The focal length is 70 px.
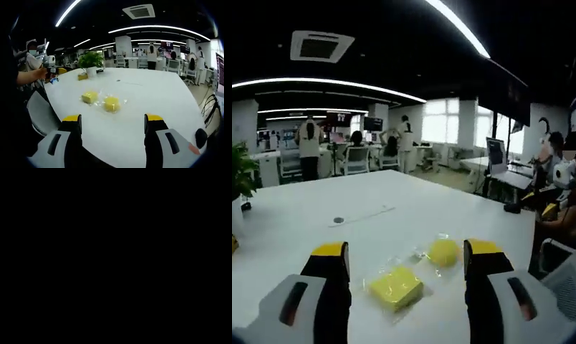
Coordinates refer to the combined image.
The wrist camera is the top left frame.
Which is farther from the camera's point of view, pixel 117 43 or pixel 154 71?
pixel 117 43

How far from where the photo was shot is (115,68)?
1265 mm

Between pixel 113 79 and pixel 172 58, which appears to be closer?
pixel 113 79

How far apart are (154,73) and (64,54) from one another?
249.09 inches

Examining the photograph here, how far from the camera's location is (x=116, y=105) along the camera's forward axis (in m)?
0.343

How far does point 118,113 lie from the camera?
0.323 metres

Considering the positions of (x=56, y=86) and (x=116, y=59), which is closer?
(x=56, y=86)

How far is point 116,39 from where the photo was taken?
5137 mm

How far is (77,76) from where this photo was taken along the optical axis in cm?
109.1

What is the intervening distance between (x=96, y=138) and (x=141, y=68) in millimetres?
3272

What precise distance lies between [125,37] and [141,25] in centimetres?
227.4

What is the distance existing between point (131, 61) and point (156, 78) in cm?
262.4

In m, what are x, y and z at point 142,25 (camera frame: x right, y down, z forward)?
(1.528, -2.957, 2.702)

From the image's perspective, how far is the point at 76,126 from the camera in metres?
0.073

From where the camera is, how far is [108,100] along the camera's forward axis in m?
0.368

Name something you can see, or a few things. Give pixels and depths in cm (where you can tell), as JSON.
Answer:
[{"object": "white chair", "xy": [42, 112]}, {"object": "table", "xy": [150, 94], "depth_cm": 42.7}, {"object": "potted plant", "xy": [90, 63], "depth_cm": 87.8}]

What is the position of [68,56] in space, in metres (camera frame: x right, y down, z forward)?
(-3.649, -2.171, 4.977)

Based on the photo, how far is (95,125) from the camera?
0.266 m
